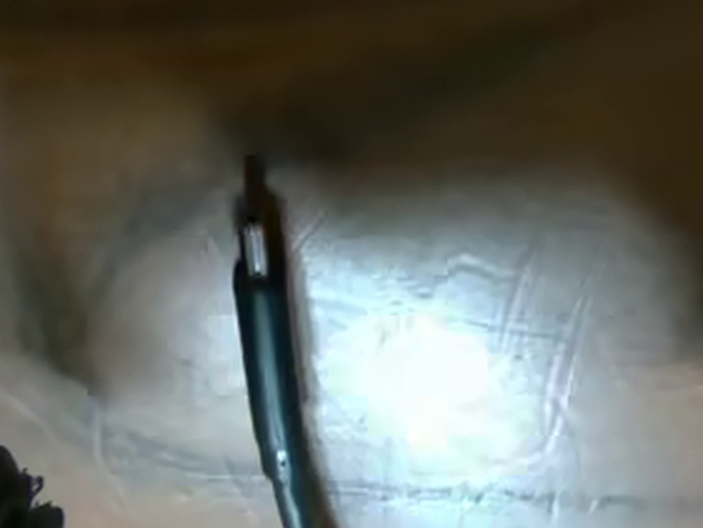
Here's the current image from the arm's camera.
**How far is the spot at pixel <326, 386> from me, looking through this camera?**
11.4 centimetres

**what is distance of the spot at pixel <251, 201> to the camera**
10.2 centimetres

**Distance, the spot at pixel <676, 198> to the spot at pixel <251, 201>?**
5.3 centimetres

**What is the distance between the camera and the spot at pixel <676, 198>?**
10.1 centimetres

